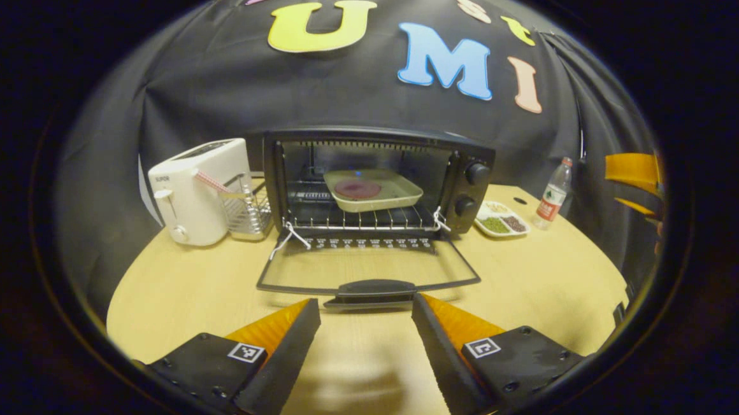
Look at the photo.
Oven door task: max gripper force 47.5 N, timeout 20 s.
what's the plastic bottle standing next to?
a divided white dish of food

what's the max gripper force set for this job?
The max gripper force is 47.5 N.

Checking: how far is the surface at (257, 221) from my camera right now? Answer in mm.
The camera is separated from the surface at (257, 221) by 328 mm.

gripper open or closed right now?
open

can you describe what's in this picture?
A fisheye view from a gripper facing a black toaster oven with its door open and a tray inside, on a light wood table with a white toaster, a wire basket, a divided dish and a bottle, in front of a black curtain with colorful letters.

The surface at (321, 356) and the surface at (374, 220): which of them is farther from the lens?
In this photo, of the surface at (321, 356) and the surface at (374, 220), the more distant one is the surface at (374, 220).

